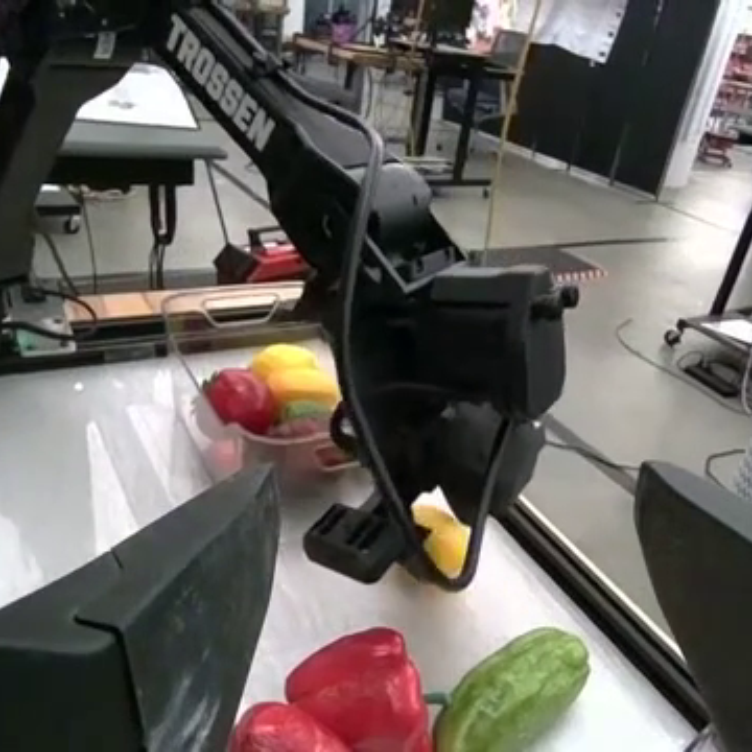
### Checking: how far is the red fruit near (241, 397) from my camera right now?
59.1 centimetres

### will need to grip the red fruit near (241, 397), how wide is it
4.8 centimetres

### I'm wondering how far the green cucumber near (519, 690) is from the red pepper near (356, 688).
9.9 centimetres

### The red fruit near (241, 397) — real length?
6.8 centimetres

